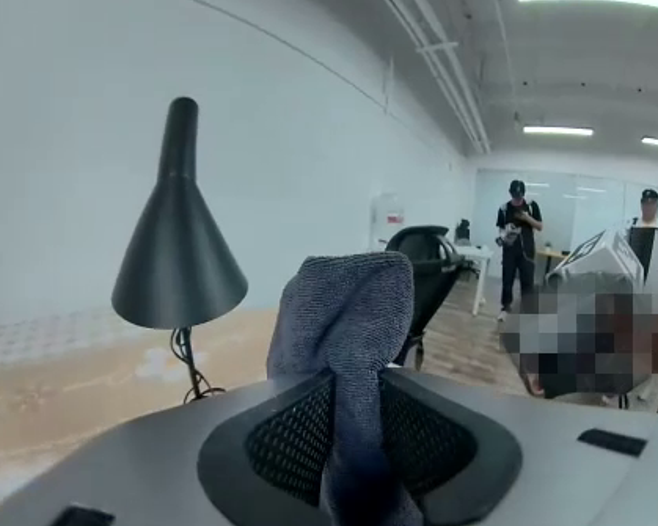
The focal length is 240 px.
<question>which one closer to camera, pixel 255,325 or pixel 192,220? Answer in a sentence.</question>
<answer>Pixel 192,220 is nearer the lens.</answer>
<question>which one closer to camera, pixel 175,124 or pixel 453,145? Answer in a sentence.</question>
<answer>Pixel 175,124 is nearer the lens.</answer>
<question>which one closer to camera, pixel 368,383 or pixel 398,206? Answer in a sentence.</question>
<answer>Pixel 368,383 is nearer the lens.</answer>
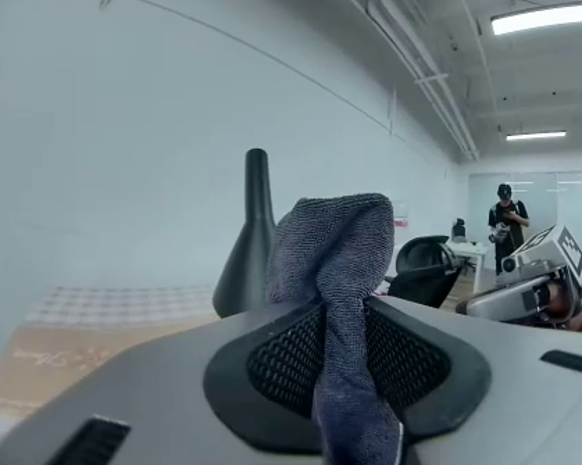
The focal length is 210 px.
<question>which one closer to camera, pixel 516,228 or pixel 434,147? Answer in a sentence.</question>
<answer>Pixel 516,228 is nearer the lens.</answer>
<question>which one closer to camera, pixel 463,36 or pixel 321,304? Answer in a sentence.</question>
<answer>Pixel 321,304 is nearer the lens.</answer>
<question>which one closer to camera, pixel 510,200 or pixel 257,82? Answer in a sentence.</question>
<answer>Pixel 257,82 is nearer the lens.</answer>
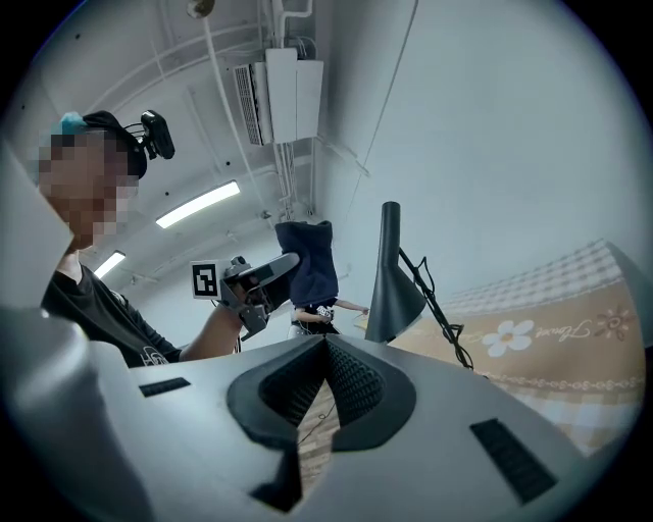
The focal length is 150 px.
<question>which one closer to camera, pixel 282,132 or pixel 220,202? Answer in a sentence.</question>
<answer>Pixel 282,132 is nearer the lens.</answer>
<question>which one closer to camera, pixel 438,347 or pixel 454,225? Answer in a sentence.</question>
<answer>Pixel 438,347 is nearer the lens.</answer>
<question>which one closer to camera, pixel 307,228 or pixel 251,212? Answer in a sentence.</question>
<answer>Pixel 307,228 is nearer the lens.</answer>
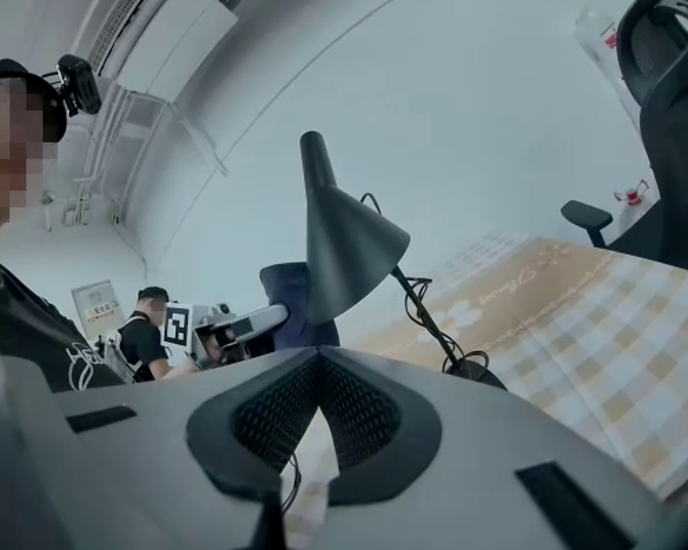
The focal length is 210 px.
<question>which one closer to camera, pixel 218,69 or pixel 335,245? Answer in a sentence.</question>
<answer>Pixel 335,245 is nearer the lens.</answer>
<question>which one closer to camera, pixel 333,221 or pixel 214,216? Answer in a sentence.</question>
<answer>Pixel 333,221 is nearer the lens.</answer>
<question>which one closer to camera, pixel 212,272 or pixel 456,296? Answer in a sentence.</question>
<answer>Pixel 456,296 is nearer the lens.</answer>
